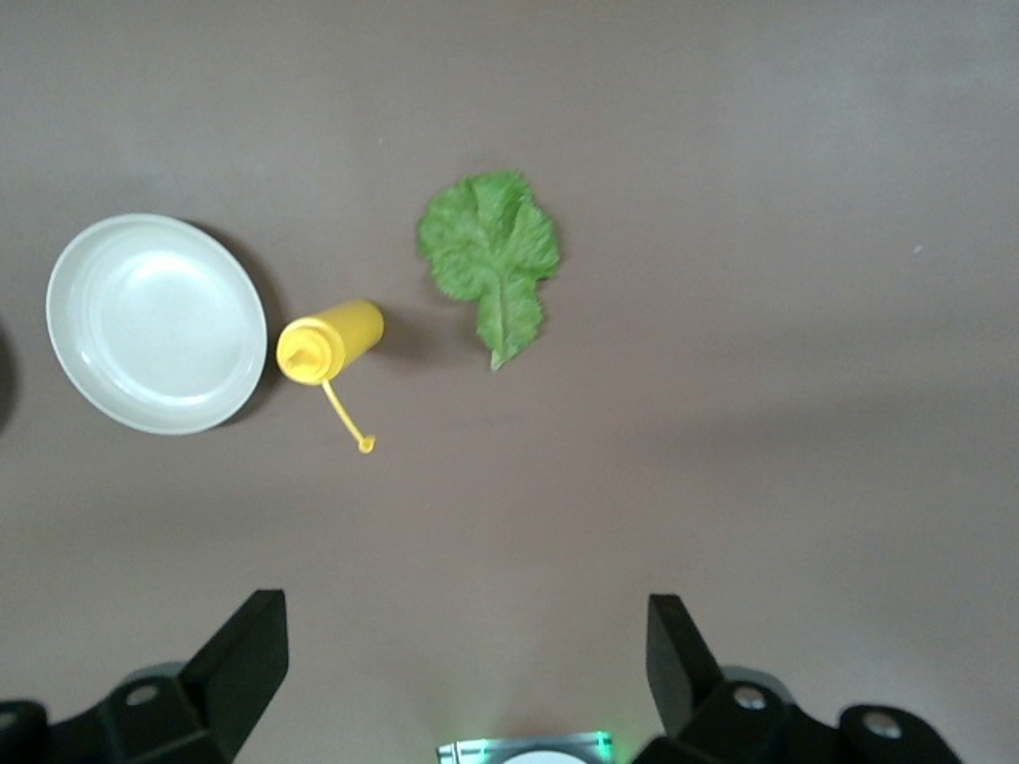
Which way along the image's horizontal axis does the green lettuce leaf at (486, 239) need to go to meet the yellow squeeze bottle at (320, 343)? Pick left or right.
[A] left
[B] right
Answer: [A]
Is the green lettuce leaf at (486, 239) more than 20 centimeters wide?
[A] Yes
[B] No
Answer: [B]
